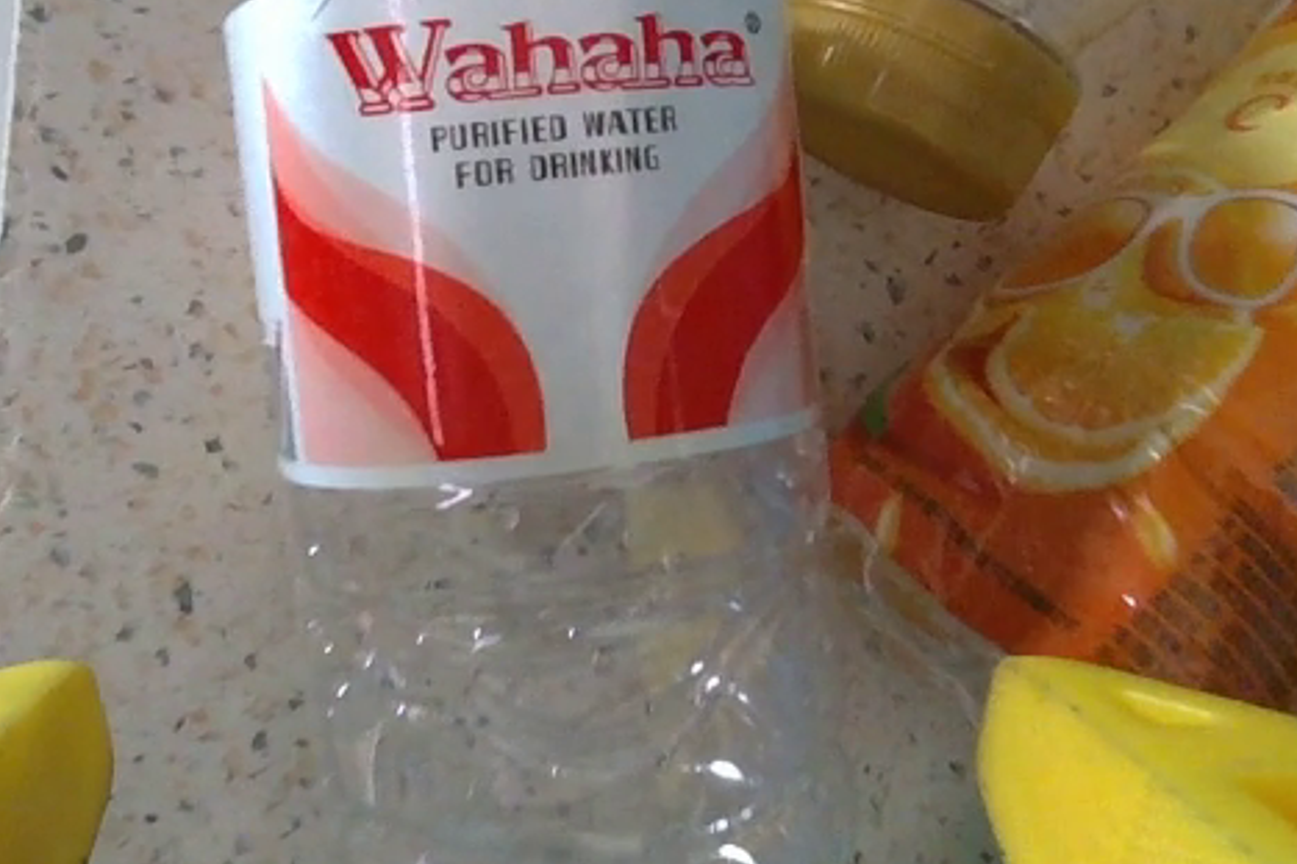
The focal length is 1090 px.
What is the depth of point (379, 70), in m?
0.100
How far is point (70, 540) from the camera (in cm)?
15.7
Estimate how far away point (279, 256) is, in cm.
10.7
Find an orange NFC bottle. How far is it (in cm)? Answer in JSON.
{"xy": [1142, 468], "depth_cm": 11.6}
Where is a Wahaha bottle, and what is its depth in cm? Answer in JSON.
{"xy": [512, 98], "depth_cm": 9.9}
